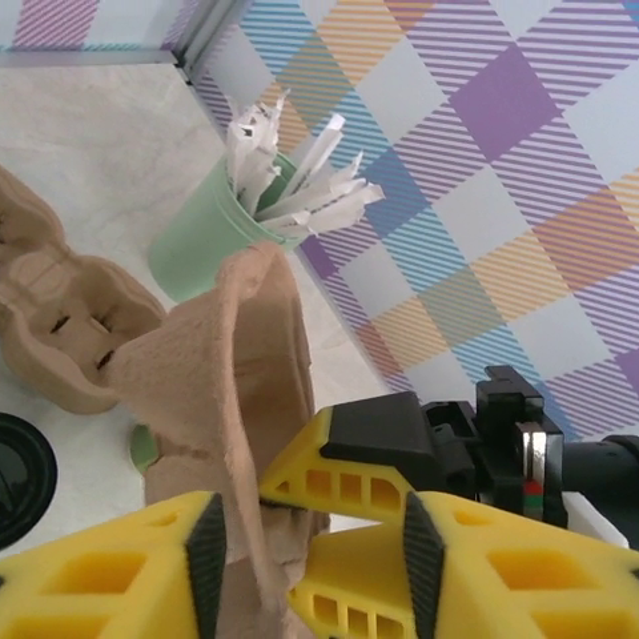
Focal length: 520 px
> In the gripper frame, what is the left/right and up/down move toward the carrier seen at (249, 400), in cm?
left 2.4 cm; down 4.5 cm
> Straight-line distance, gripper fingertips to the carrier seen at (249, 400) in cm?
approximately 11.4 cm
